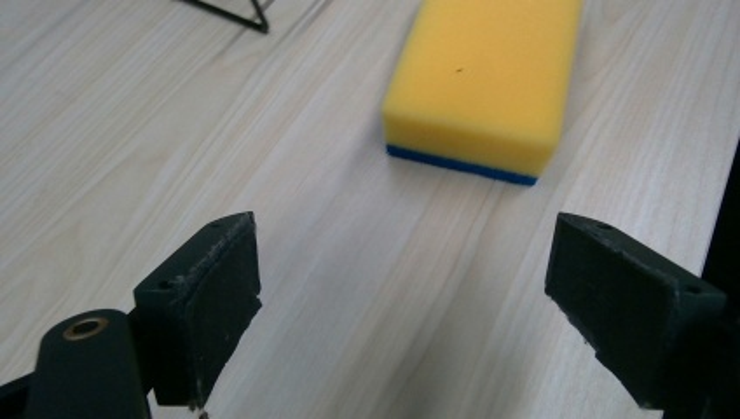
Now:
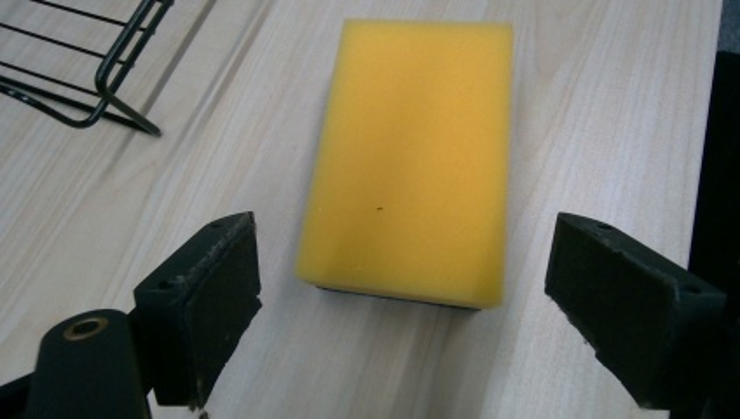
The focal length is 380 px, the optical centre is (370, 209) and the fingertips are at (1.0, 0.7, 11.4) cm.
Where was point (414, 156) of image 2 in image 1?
[492, 38]
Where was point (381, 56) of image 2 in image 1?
out of view
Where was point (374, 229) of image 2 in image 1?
[452, 86]
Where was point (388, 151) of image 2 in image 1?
[471, 33]
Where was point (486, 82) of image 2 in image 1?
out of view
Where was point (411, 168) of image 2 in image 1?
[489, 46]
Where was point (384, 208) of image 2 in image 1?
[463, 71]
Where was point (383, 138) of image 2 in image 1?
[467, 24]
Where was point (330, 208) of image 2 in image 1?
[417, 67]
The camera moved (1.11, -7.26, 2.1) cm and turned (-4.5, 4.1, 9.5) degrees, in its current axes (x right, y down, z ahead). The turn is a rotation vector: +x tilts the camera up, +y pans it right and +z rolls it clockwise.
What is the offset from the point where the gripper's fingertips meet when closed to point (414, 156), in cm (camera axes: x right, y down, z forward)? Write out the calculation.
In image 1: (492, 38)
Lens distortion: small
Corrected for the turn = (492, 38) rotated by (4.5, -4.1, -9.5) degrees = (434, -12)
Disparity in y = -12 − 156 = -168 px
Pixels from centre = -12 − 209 = -221 px
Depth = (focal length × move down − pixels from centre × move ahead) / disparity = (380 × (-7.26) − (-221) × 2.1) / (-168) = (-2758.8 − (-464.1)) / (-168) = -2294.7 / (-168) = 13.7 cm
Right of the camera = (x − centre x) × depth / focal length = (414 − 370) × 13.7 / 380 = 1.6 cm
Down from the camera = (y − centre y) × depth / focal length = (156 − 209) × 13.7 / 380 = -1.9 cm
From the fingertips = (right, down, depth) − fingertips = (1.6, -1.9, 13.7) − (1.0, 0.7, 11.4) = (0.6, -2.6, 2.3) cm
Would the fingertips close on that exact spot? no
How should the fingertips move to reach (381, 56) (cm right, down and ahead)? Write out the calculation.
In image 1: out of view, so can't triangulate
Depth ≈ 15.0 cm
Right of the camera = (x − centre x) × depth / focal length = (381 − 370) × 15.0 / 380 = 0.4 cm
Down from the camera = (y − centre y) × depth / focal length = (56 − 209) × 15.0 / 380 = -6.0 cm
From the fingertips = (right, down, depth) − fingertips = (0.4, -6.0, 15.0) − (1.0, 0.7, 11.4) = (-0.6, -6.7, 3.6) cm
Would the fingertips close on that exact spot? no
